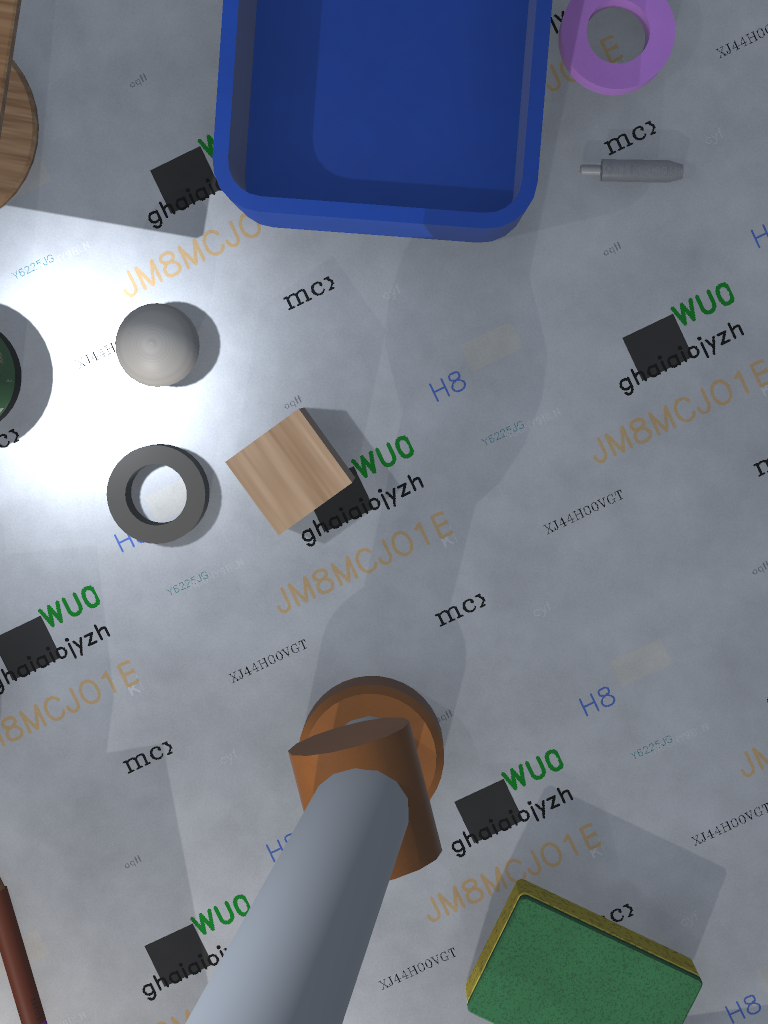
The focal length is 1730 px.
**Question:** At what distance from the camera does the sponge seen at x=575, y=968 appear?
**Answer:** 89.3 cm.

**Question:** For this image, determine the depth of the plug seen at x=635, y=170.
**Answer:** 88.5 cm.

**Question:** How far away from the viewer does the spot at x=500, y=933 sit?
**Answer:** 90.0 cm.

